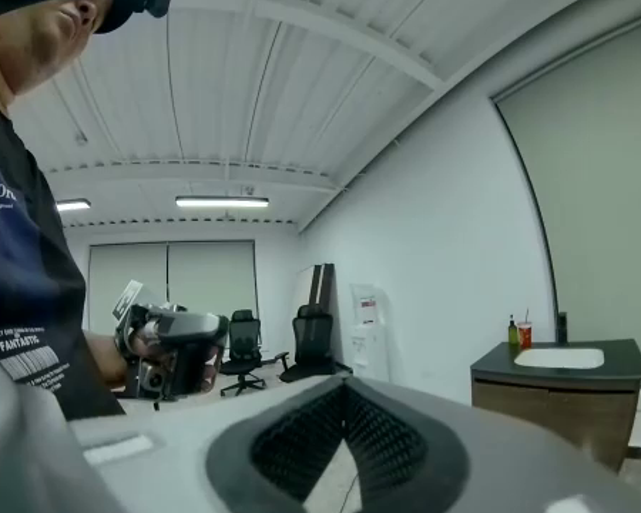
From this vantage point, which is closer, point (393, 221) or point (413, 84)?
point (413, 84)

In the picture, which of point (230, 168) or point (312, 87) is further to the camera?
point (230, 168)

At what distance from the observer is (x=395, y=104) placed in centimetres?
167.7

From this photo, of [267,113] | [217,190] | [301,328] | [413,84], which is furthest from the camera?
[217,190]

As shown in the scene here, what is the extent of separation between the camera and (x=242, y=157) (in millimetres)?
2264

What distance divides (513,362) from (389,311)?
1.404 metres

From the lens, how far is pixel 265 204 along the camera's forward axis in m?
2.716

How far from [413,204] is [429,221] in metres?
0.247

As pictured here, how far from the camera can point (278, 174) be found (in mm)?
2578

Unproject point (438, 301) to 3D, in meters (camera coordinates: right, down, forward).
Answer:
(0.942, 0.357, 1.547)

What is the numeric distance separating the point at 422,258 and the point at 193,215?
3672 mm

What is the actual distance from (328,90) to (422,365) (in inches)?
98.24

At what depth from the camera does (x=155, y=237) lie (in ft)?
11.399

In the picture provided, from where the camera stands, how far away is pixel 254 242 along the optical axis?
4.154 m

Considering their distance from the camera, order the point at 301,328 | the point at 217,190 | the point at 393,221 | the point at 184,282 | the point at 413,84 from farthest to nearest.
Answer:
1. the point at 184,282
2. the point at 217,190
3. the point at 301,328
4. the point at 393,221
5. the point at 413,84

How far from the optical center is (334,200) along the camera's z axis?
320.9 centimetres

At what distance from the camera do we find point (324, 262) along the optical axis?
350.7cm

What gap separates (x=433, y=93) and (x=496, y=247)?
1.258 m

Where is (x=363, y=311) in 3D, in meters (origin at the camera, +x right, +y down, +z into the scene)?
(0.439, 0.561, 2.112)

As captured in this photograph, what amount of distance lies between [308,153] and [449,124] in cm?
148.8

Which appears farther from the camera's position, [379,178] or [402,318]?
[379,178]

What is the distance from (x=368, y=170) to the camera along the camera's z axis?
95.59 inches

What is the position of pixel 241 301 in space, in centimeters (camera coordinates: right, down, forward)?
(-148.8, 82.2, 390.2)
